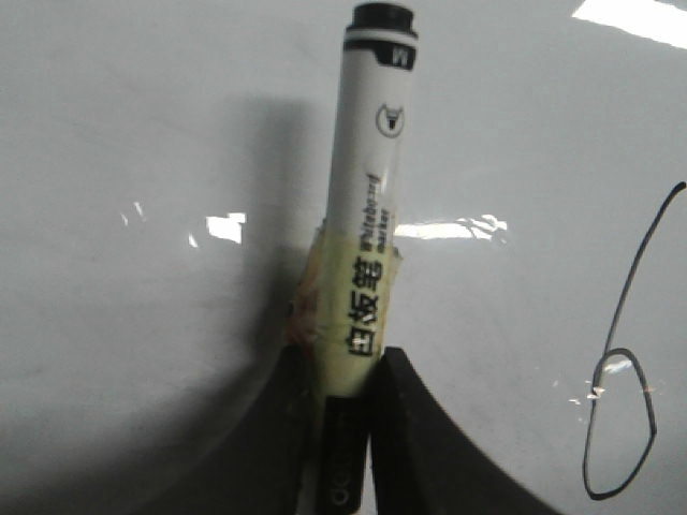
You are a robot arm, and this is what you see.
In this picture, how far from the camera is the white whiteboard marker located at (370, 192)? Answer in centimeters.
9.6 cm
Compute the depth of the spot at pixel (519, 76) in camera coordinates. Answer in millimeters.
164 mm
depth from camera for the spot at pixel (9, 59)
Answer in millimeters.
110 mm
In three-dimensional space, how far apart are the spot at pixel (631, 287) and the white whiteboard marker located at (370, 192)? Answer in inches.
5.7 in
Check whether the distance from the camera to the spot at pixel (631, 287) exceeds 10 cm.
Yes
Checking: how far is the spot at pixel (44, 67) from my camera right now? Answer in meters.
0.113 m
